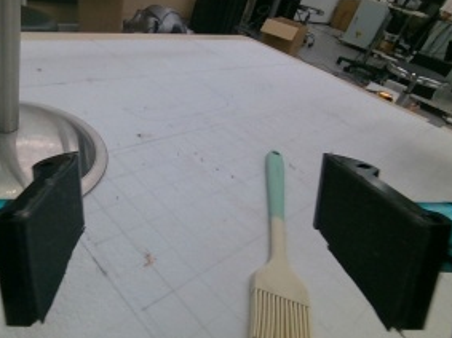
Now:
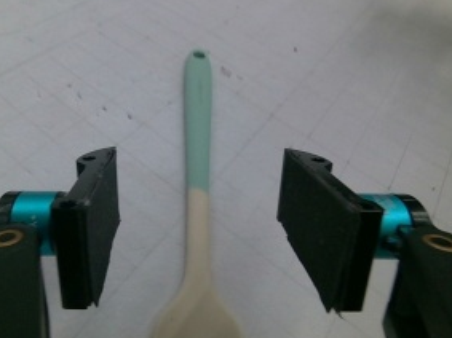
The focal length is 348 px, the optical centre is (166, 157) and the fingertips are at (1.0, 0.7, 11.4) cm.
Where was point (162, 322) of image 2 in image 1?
[258, 275]
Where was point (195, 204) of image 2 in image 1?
[276, 225]
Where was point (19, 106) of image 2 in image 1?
[168, 157]
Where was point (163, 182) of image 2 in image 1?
[254, 212]
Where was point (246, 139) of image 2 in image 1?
[307, 203]
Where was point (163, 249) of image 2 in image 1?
[256, 244]
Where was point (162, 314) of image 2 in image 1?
[258, 272]
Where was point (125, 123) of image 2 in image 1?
[230, 179]
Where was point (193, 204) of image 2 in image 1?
[274, 224]
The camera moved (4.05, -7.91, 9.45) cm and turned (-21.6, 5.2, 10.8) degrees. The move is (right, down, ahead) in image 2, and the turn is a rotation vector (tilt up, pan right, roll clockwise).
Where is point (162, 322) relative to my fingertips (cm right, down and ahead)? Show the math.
Match in image 1: (258, 275)
Lens distortion: small
Without the rotation = (258, 275) rotated by (21.6, -5.2, -10.8) degrees = (229, 124)
Disparity in y = 124 - 322 = -198 px
Pixels from centre = 124 - 157 = -33 px
Depth = (focal length × move down - pixels from centre × move ahead) / disparity = (348 × (-7.91) - (-33) × 9.45) / (-198) = (-2752.68 - (-311.85)) / (-198) = -2440.83 / (-198) = 12.3 cm
Right of the camera = (x - centre x) × depth / focal length = (162 - 166) × 12.3 / 348 = -0.1 cm
Down from the camera = (y - centre y) × depth / focal length = (322 - 157) × 12.3 / 348 = 5.8 cm
Offset = (right, down, depth) - fingertips = (-0.1, 5.8, 12.3) - (1.0, 0.7, 11.4) = (-1.1, 5.1, 0.9) cm
Between the fingers? no
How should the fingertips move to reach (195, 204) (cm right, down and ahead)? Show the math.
Match in image 1: (276, 225)
Lens distortion: small
Without the rotation = (276, 225) rotated by (21.6, -5.2, -10.8) degrees = (241, 74)
Disparity in y = 74 - 204 = -130 px
Pixels from centre = 74 - 157 = -83 px
Depth = (focal length × move down - pixels from centre × move ahead) / disparity = (348 × (-7.91) - (-83) × 9.45) / (-130) = (-2752.68 - (-784.35)) / (-130) = -1968.33 / (-130) = 15.1 cm
Right of the camera = (x - centre x) × depth / focal length = (195 - 166) × 15.1 / 348 = 1.3 cm
Down from the camera = (y - centre y) × depth / focal length = (204 - 157) × 15.1 / 348 = 2.0 cm
Offset = (right, down, depth) - fingertips = (1.3, 2.0, 15.1) - (1.0, 0.7, 11.4) = (0.3, 1.3, 3.7) cm
Between the fingers? no
